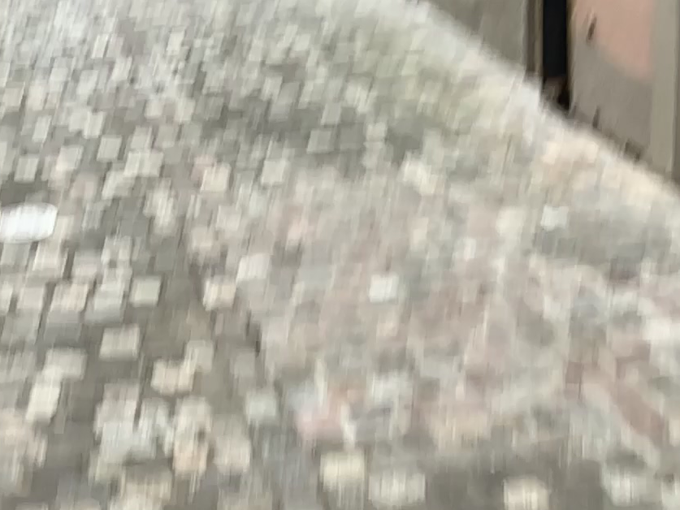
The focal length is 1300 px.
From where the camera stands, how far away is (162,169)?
175 inches

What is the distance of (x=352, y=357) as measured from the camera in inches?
122

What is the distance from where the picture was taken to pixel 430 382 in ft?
9.76

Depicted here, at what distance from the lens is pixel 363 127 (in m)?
4.96

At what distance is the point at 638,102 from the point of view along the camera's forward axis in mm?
4468

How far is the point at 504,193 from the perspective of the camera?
426cm

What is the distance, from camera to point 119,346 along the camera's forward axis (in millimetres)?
3138

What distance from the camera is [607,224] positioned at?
3.99 m

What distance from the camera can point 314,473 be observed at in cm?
259
